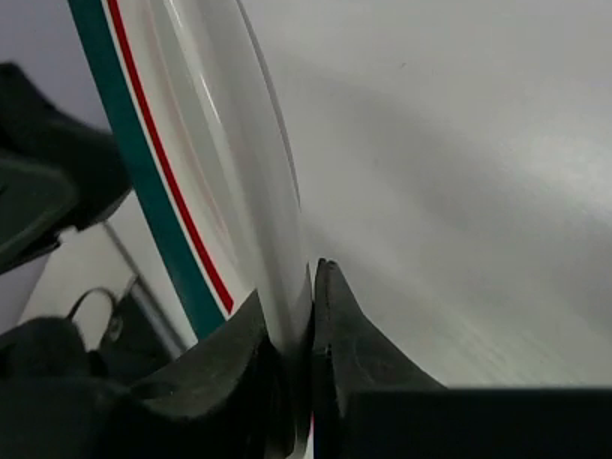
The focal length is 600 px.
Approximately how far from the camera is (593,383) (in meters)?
0.310

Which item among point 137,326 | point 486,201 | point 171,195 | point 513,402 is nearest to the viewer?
point 513,402

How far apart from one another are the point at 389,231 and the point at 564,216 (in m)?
0.124

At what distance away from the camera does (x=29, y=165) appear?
0.244 m

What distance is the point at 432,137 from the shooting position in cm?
40.7

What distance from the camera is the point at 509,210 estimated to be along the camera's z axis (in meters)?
0.359

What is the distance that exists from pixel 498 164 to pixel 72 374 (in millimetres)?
360

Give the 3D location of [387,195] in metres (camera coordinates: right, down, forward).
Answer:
(0.059, -0.025, 0.426)

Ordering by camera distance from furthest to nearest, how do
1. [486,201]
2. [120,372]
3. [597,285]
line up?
[120,372], [486,201], [597,285]

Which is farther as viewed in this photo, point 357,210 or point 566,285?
point 357,210

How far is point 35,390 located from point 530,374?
33.8 cm

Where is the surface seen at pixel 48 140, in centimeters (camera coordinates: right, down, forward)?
(-12.4, -4.3, 28.8)

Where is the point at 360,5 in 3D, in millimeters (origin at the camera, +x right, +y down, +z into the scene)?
(45, -185, 477)

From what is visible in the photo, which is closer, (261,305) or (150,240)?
(261,305)

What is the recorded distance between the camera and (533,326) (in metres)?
0.337

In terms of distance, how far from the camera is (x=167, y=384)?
7.8cm

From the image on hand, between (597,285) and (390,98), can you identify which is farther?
(390,98)

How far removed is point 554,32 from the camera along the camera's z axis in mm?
356

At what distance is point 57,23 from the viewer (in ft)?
2.041

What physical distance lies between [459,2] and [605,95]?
0.133m

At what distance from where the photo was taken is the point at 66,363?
0.483 meters

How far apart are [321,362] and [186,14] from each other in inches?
2.28

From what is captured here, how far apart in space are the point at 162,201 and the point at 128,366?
0.393 meters
